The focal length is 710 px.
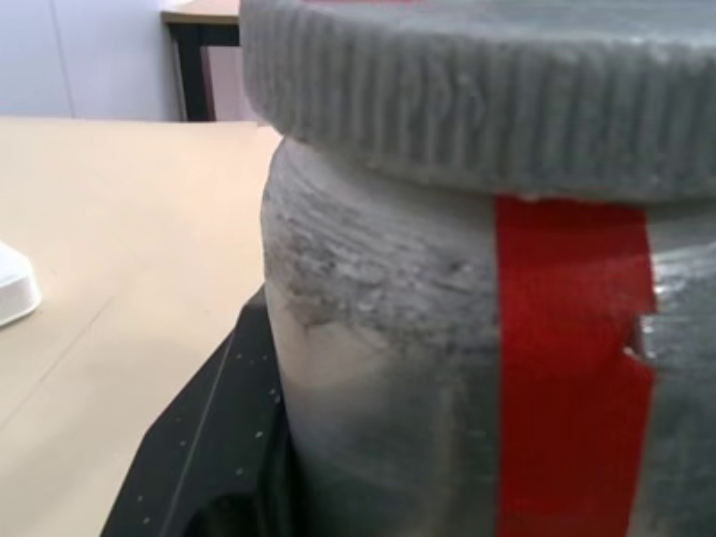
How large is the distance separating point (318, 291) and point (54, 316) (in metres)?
0.39

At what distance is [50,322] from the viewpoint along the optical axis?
1.322 feet

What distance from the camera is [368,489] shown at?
6.0 centimetres

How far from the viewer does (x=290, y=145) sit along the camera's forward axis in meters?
0.06

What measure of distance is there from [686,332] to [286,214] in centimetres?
3.4

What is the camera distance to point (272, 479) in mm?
62

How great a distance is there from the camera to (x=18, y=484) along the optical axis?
0.30 m

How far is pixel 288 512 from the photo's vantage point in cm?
6.5

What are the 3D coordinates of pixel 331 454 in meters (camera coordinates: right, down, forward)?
(-0.002, 0.016, 0.061)

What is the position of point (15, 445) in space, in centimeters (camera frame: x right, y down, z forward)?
(-14.6, 7.6, 31.9)

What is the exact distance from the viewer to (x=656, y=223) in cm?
5.4

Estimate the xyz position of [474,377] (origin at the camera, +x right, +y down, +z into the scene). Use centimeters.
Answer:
(0.9, 0.8, 5.5)

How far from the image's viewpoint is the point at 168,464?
0.207 feet

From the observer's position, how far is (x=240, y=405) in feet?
0.22
